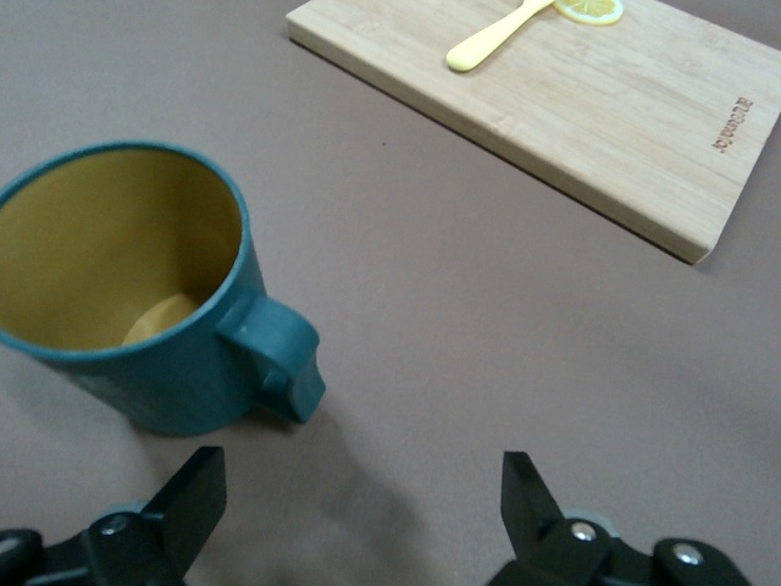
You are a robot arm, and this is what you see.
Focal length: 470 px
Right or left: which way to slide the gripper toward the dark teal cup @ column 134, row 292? left
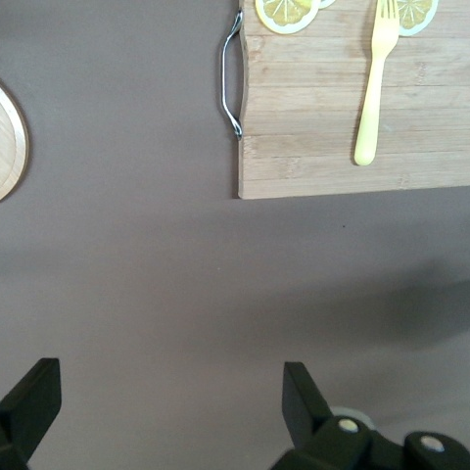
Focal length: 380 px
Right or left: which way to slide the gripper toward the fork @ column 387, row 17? right
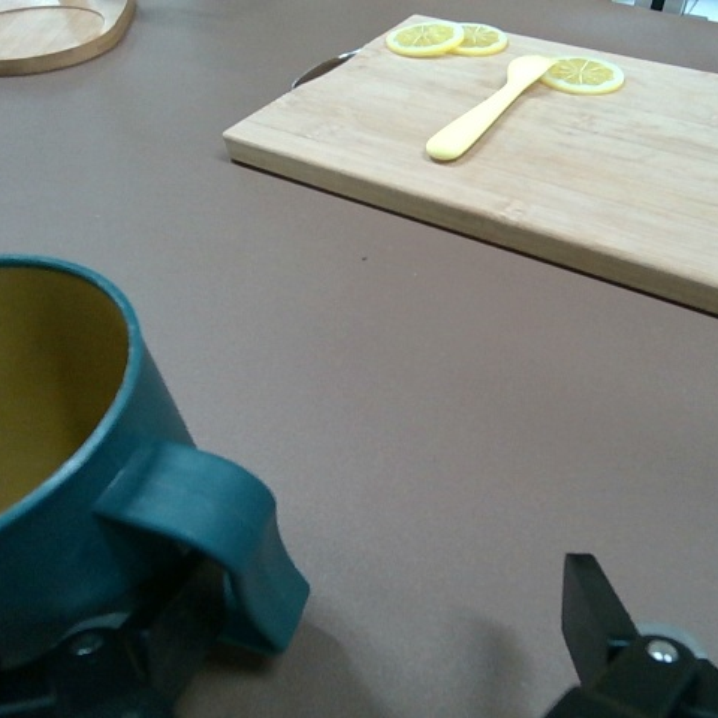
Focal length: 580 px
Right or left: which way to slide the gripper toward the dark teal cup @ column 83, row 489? left
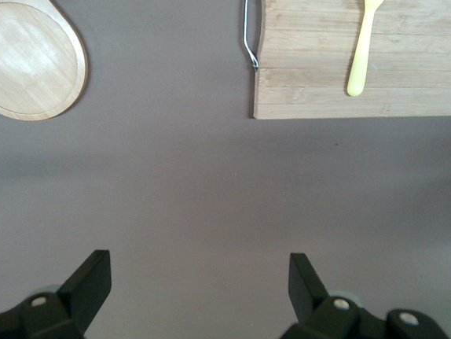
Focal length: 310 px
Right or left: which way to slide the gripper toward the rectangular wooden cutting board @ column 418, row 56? right
